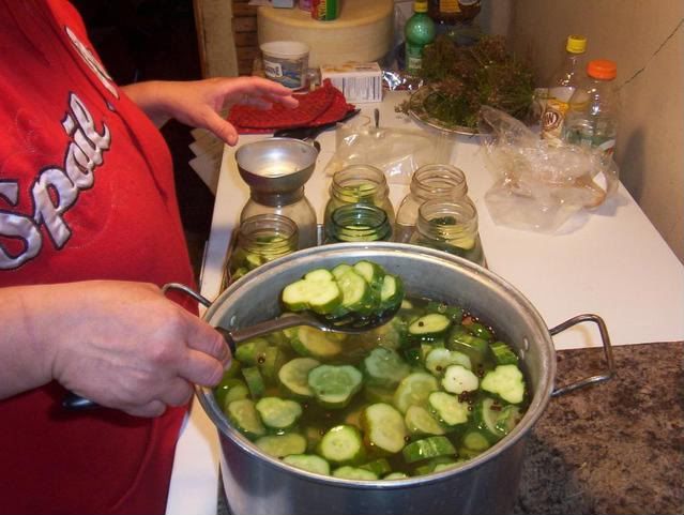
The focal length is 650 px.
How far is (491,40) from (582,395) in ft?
3.26

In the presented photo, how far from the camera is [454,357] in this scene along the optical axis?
70cm

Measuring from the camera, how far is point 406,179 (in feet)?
4.24

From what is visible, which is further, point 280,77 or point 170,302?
point 280,77

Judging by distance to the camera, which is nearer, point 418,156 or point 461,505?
point 461,505

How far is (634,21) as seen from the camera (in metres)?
1.22

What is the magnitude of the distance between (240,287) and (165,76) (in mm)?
3483

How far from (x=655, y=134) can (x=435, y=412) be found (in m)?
0.78

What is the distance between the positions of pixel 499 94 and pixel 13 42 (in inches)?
38.2

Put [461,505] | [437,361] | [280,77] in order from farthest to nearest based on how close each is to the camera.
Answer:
1. [280,77]
2. [437,361]
3. [461,505]

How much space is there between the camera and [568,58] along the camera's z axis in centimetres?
140

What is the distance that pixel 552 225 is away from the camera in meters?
1.13

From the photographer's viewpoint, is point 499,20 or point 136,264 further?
point 499,20

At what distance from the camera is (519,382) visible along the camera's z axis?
0.65 m

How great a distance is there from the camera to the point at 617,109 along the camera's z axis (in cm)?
126

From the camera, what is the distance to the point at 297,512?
1.72 feet

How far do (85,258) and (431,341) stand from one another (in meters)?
0.41

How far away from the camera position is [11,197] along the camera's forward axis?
0.69 metres

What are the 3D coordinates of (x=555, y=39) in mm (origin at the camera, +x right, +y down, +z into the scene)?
(553, -567, 1683)

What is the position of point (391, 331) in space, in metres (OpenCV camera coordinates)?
(0.06, 0.09, 0.75)

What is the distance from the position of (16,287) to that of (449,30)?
1.46 m

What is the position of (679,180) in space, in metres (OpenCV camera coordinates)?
(0.56, -0.13, 1.07)

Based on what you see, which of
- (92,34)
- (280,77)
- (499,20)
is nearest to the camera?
(280,77)
